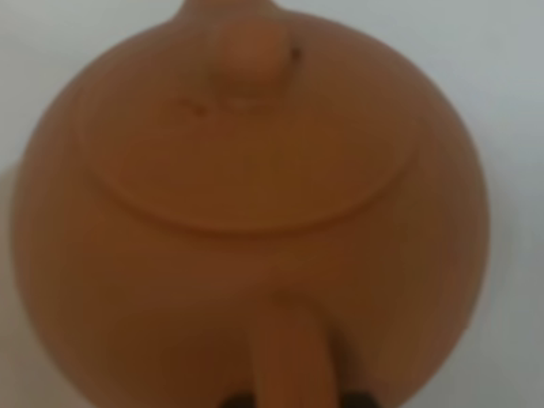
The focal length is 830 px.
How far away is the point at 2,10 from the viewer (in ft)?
0.82

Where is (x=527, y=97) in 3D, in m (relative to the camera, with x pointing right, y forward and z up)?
(0.077, 0.254, 0.032)

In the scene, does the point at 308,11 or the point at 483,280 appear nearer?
the point at 483,280

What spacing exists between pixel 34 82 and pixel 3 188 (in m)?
0.04

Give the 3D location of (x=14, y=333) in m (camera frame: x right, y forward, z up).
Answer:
(-0.063, 0.202, -0.032)

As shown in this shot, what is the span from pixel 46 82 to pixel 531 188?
0.14 m

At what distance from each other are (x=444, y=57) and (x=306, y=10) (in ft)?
0.15

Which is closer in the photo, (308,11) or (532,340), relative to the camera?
(532,340)

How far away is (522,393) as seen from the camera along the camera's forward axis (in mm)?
210

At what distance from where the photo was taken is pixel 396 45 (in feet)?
0.85

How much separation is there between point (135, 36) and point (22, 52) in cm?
3.3

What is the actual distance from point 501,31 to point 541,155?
4.6 centimetres

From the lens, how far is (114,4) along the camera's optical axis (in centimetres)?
25.4

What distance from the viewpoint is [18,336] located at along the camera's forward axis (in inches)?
7.95

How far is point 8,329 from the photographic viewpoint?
20.3 centimetres

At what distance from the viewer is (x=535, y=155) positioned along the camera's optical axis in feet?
0.80

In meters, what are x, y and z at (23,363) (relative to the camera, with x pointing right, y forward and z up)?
(-0.060, 0.199, -0.039)

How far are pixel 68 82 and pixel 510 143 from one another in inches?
5.08

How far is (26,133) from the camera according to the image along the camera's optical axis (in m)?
0.23

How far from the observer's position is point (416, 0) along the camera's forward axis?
268mm
